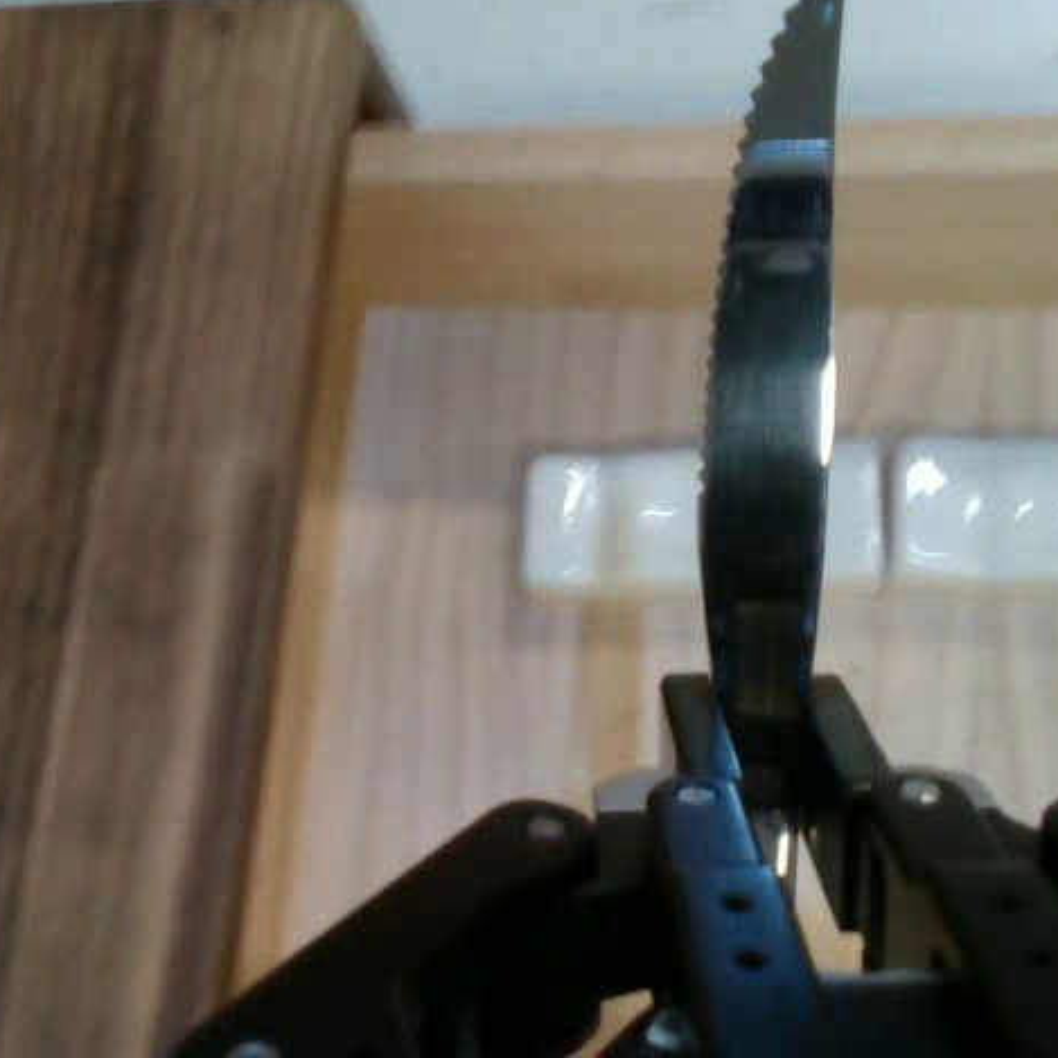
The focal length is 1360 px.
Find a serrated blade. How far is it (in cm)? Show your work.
Position in the image: (772, 368)
Edges: (708, 383), (834, 392)
Span in pixels = sqrt((834 - 708)^2 + (392 - 383)^2) = 126 px
Actual span: about 1.4 cm
Depth = focal length * actual span / span in pixels = 1360 * 1.4 / 126 = 15.1 cm
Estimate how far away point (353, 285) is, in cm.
44.3
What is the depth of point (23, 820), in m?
0.322
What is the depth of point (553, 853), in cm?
13.0
